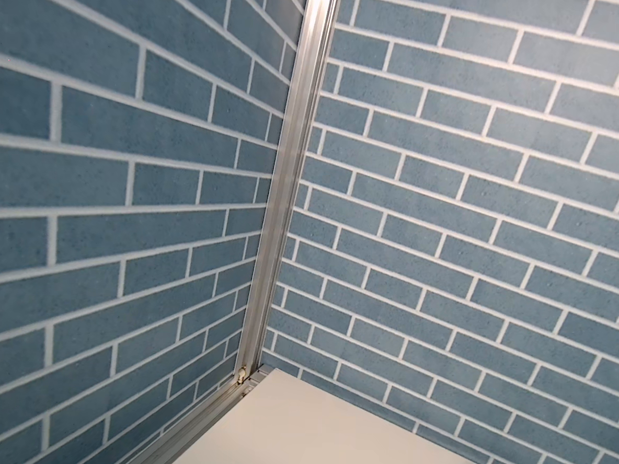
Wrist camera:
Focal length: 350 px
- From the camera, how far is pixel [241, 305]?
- 58.4 cm
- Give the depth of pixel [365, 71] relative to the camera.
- 52.7 cm
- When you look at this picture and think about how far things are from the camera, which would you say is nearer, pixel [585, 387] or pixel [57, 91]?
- pixel [57, 91]
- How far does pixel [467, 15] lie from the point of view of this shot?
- 47.0 cm
